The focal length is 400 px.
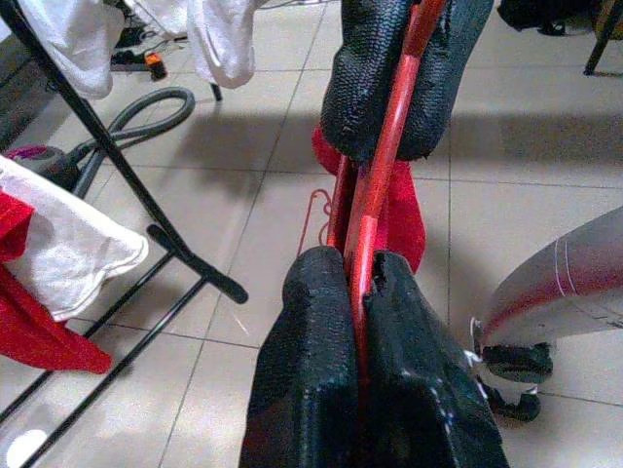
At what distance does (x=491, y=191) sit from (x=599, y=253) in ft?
2.38

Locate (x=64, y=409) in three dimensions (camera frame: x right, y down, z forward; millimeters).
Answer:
(-551, 387, 869)

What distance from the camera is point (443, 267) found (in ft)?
3.02

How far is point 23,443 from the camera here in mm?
840

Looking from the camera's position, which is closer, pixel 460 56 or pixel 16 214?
pixel 460 56

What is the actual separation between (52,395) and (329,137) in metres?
1.07

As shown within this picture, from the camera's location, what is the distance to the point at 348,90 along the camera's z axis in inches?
3.37

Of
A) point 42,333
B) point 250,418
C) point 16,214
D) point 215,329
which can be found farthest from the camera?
point 215,329

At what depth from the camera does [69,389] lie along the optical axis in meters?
0.90

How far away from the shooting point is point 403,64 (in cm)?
8.1

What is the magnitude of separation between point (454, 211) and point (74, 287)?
834 mm

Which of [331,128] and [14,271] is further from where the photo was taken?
[14,271]

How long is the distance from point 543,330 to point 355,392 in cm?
46.4

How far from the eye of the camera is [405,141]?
0.09m

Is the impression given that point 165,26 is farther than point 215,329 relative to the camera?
No

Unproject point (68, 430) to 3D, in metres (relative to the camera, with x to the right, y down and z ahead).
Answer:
(-0.526, 0.420, 0.843)

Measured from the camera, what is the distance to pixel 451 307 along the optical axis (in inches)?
33.99

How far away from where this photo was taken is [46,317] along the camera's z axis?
619 mm

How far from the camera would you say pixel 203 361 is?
0.89 meters

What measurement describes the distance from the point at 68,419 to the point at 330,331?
1026 mm

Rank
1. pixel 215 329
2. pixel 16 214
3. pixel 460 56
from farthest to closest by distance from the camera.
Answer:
pixel 215 329 → pixel 16 214 → pixel 460 56

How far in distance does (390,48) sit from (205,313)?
943 millimetres

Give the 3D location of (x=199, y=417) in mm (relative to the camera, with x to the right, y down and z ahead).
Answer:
(-240, 382, 819)
